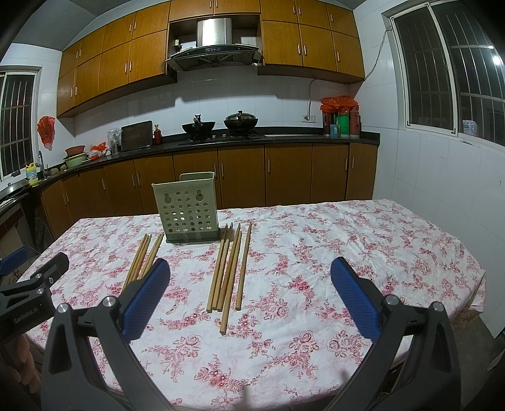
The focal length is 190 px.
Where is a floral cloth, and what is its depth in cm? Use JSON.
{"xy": [293, 344], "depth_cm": 19.5}
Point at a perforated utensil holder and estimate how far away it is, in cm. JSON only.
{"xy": [186, 203], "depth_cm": 39.3}
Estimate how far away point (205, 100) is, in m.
1.83
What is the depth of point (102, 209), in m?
1.57
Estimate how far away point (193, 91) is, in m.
1.77
